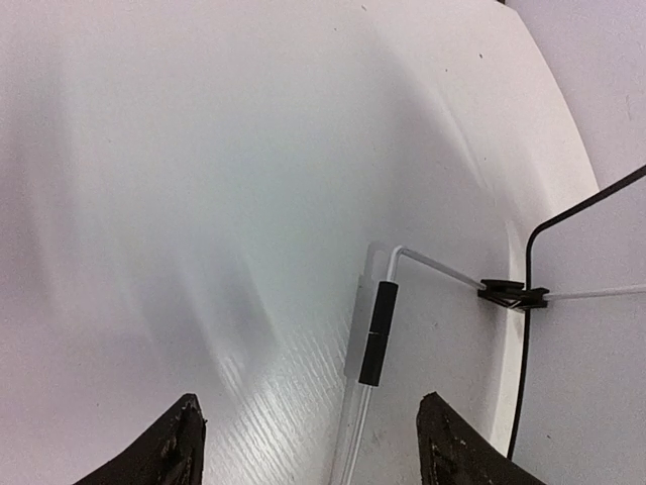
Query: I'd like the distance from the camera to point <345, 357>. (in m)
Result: Estimated at 0.169 metres.
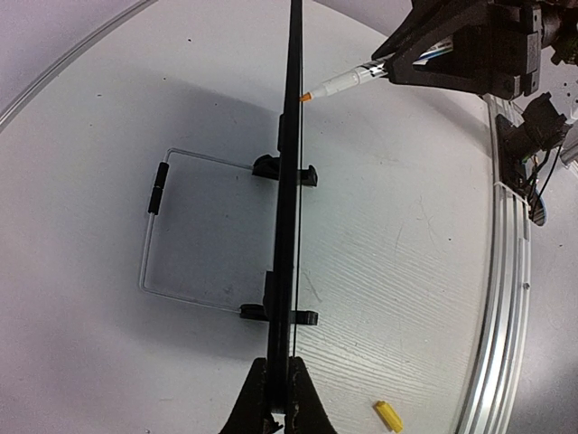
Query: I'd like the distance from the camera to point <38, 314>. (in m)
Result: Estimated at 0.228 metres.
